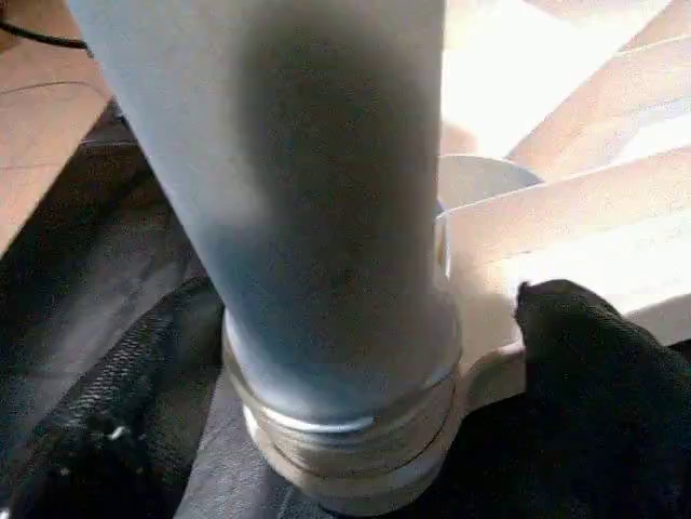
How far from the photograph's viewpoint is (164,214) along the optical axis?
242mm

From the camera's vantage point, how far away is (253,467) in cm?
15.0

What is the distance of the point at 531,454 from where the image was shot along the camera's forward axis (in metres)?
0.145

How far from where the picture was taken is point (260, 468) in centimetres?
14.9

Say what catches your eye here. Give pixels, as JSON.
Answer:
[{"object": "leg", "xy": [325, 216]}]

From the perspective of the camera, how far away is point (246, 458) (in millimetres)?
152
